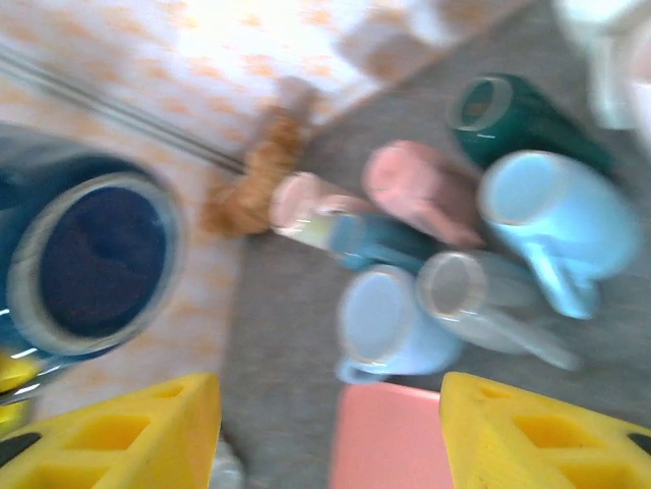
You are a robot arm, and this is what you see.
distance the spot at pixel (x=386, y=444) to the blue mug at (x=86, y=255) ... 0.38 m.
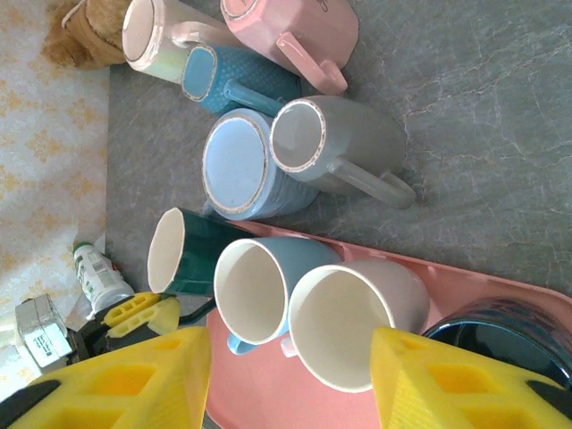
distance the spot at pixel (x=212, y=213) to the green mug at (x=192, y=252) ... 0.07 m.
